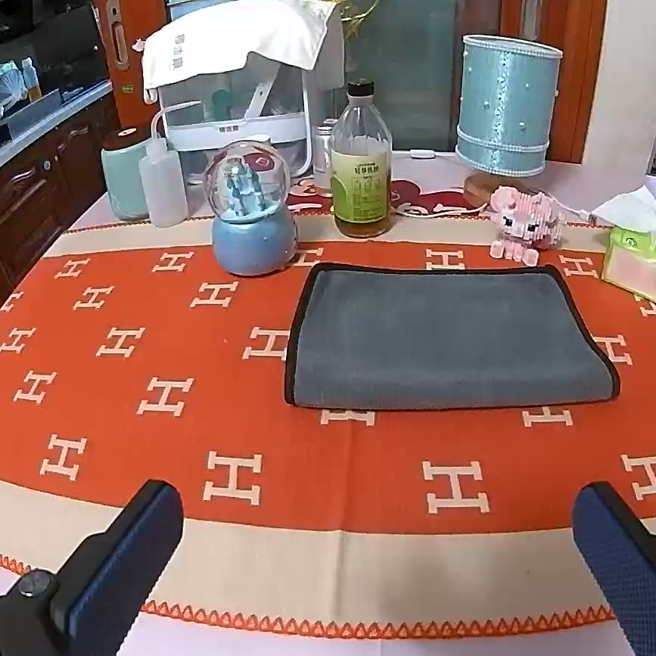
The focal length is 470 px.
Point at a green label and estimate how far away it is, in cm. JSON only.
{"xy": [360, 176], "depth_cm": 51.7}
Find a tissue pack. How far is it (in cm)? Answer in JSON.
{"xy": [646, 265], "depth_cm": 47.5}
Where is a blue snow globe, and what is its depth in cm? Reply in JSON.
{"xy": [247, 180], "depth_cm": 47.2}
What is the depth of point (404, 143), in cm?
85.1
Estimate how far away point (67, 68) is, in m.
1.453
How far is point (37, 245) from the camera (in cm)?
134.0
